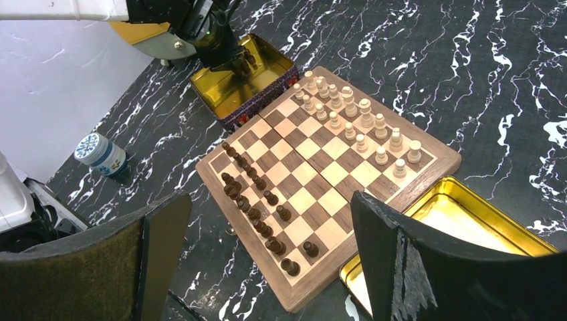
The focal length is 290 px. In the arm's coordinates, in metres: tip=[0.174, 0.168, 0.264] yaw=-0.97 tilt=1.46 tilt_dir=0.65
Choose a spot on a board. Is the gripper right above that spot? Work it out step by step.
Board: at (309, 164)
Going straight down, the gripper lands at: (348, 283)
Offset right in the picture ~ -0.032 m
Offset up in the picture ~ 0.162 m
Picture right, in the arm's axes = (cos(yaw), sin(yaw)) = (cos(-0.97), sin(-0.97)) = (0.565, -0.825)
Picture up, in the arm's axes = (-sin(yaw), cos(yaw)) = (0.825, 0.565)
Move = offset right * picture right + offset up * picture up = -0.032 * (0.565, -0.825) + 0.162 * (0.825, 0.565) = (0.116, 0.118) m
New position = tip + move = (0.174, 0.168) + (0.116, 0.118) = (0.290, 0.286) m
Length of the move = sqrt(0.116**2 + 0.118**2) = 0.165 m
Lined up (within 0.02 m)? 0.165 >= 0.02, so no
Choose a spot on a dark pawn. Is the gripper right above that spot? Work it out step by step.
Dark pawn: at (290, 265)
Going straight down, the gripper lands at: (348, 283)
Offset right in the picture ~ -0.056 m
Offset up in the picture ~ 0.015 m
Picture right, in the arm's axes = (cos(yaw), sin(yaw)) = (cos(-0.97), sin(-0.97)) = (0.565, -0.825)
Picture up, in the arm's axes = (-sin(yaw), cos(yaw)) = (0.825, 0.565)
Move = offset right * picture right + offset up * picture up = -0.056 * (0.565, -0.825) + 0.015 * (0.825, 0.565) = (-0.019, 0.055) m
New position = tip + move = (0.174, 0.168) + (-0.019, 0.055) = (0.155, 0.223) m
Length of the move = sqrt((-0.019)**2 + 0.055**2) = 0.058 m
Lined up (within 0.02 m)? 0.058 >= 0.02, so no
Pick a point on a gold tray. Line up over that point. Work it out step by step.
Gold tray: at (449, 207)
Going straight down, the gripper lands at: (348, 283)
Offset right in the picture ~ 0.132 m
Offset up in the picture ~ 0.077 m
Picture right, in the arm's axes = (cos(yaw), sin(yaw)) = (cos(-0.97), sin(-0.97)) = (0.565, -0.825)
Picture up, in the arm's axes = (-sin(yaw), cos(yaw)) = (0.825, 0.565)
Move = offset right * picture right + offset up * picture up = 0.132 * (0.565, -0.825) + 0.077 * (0.825, 0.565) = (0.138, -0.065) m
New position = tip + move = (0.174, 0.168) + (0.138, -0.065) = (0.312, 0.103) m
Length of the move = sqrt(0.138**2 + (-0.065)**2) = 0.153 m
Lined up before moving (within 0.02 m)? 0.153 >= 0.02, so no
